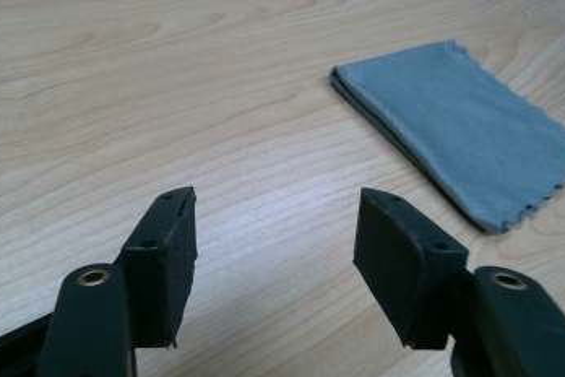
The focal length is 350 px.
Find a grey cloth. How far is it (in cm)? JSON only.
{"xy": [495, 153], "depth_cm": 20.0}
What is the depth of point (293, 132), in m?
0.190
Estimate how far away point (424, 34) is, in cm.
27.6
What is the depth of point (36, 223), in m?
0.140
